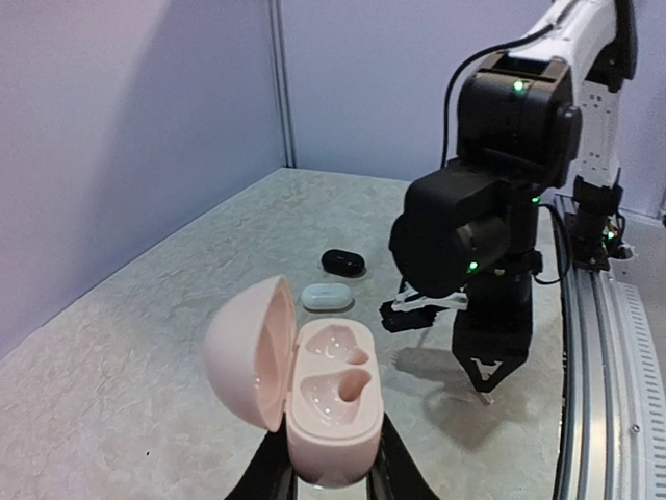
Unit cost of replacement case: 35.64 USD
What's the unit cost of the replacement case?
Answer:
35.64 USD
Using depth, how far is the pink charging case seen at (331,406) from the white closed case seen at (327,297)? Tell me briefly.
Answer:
383 millimetres or so.
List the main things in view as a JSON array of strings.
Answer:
["open pink case", "white closed case", "black closed case", "black robot arm", "gripper fingers", "worktop", "metal rail", "white wall panels"]
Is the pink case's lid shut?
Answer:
No, it's open
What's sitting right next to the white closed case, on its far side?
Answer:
The black closed case
